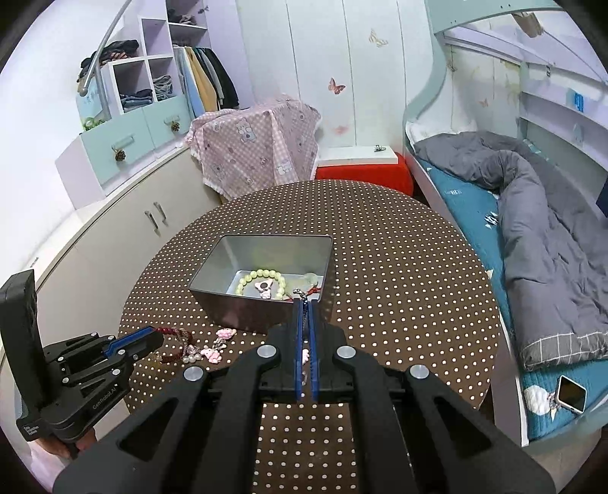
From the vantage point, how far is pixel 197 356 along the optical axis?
230 mm

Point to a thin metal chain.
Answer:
[300,293]

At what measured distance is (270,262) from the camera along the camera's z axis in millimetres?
301

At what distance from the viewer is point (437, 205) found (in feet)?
3.362

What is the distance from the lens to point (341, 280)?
29.0 cm

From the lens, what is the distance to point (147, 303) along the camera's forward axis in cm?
30.4

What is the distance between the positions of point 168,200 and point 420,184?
1405 mm

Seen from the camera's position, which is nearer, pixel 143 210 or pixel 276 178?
pixel 143 210

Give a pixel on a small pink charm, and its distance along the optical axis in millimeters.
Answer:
[264, 287], 290 millimeters

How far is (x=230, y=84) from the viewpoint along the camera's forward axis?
129.5 centimetres

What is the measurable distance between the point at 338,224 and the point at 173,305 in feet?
0.944

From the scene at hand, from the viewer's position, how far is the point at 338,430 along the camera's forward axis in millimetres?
156

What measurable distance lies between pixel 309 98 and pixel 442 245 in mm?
1609

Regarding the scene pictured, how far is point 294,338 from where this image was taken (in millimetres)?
88

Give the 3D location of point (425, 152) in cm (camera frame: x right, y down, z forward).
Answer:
(75.2, -58.7, 121.9)

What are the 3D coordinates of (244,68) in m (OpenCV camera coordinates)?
(-0.422, -1.289, 1.288)

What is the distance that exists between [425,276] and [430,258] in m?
0.037

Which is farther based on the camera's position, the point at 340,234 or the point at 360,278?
the point at 340,234

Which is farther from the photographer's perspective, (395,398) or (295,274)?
(295,274)
